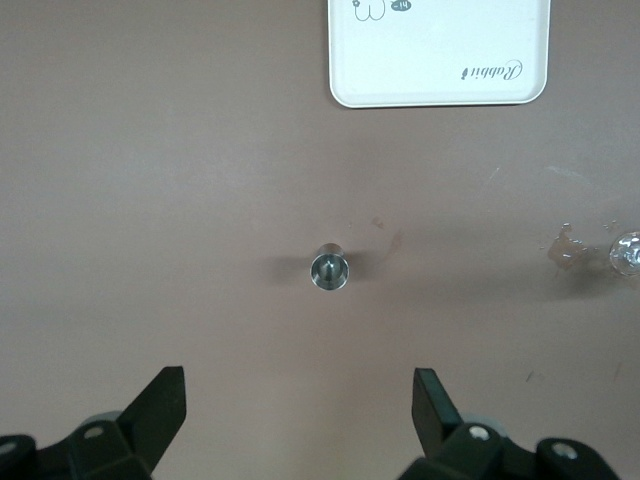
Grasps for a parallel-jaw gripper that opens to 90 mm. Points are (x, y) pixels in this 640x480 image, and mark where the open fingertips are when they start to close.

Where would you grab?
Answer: [[304, 268], [354, 265]]

